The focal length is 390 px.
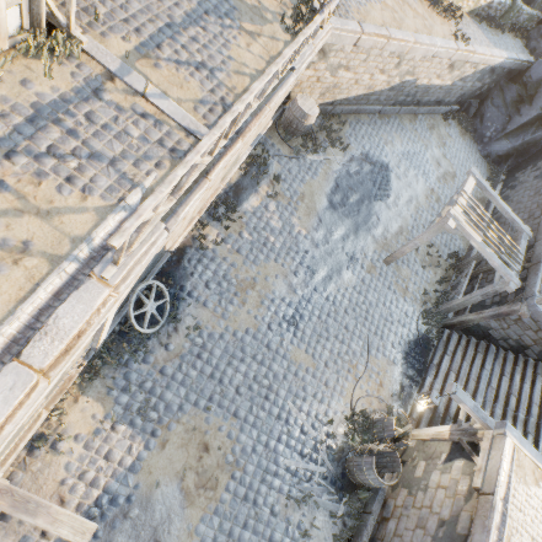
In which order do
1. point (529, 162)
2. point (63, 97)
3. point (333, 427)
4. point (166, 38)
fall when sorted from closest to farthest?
1. point (63, 97)
2. point (166, 38)
3. point (333, 427)
4. point (529, 162)

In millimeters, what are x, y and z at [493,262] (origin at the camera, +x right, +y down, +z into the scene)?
(6770, -231, 11639)

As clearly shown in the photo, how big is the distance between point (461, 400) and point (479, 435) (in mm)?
1146

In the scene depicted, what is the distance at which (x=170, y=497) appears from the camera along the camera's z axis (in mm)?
7815

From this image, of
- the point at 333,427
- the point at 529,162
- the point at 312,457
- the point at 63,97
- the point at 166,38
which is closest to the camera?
the point at 63,97

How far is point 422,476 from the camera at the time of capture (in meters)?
9.26

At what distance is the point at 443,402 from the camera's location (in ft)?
38.2

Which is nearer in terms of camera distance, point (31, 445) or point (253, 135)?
point (31, 445)

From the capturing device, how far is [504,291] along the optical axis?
12960 millimetres

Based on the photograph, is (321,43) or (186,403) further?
(321,43)

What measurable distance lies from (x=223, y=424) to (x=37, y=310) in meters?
5.13

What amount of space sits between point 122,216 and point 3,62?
2.92 meters

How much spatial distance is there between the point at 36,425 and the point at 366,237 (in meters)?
11.1

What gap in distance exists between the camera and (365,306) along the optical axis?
1262 cm

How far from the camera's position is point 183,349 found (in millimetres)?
9312

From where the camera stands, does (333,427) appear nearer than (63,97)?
No

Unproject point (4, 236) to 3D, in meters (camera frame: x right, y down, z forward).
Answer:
(-3.55, -0.43, 5.54)

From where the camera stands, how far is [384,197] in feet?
51.1

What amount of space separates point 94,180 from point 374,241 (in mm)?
10082

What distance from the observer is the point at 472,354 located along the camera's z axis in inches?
509

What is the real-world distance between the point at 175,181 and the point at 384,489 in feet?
29.6

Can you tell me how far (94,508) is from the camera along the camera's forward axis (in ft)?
23.6

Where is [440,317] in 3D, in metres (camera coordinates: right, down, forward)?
(6.08, 1.70, 13.63)
